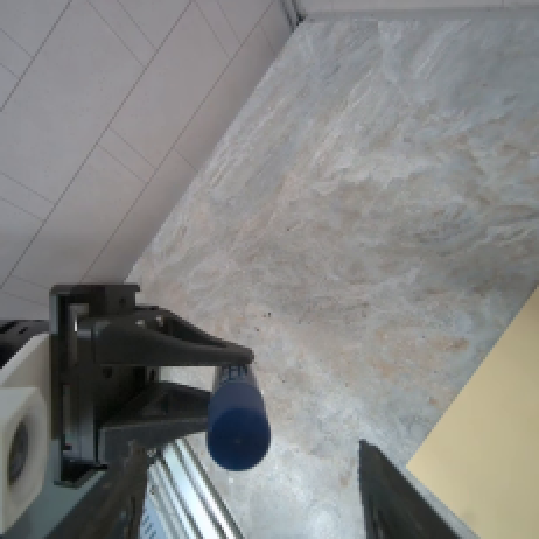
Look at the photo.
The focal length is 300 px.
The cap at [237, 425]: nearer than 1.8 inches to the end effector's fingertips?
Yes
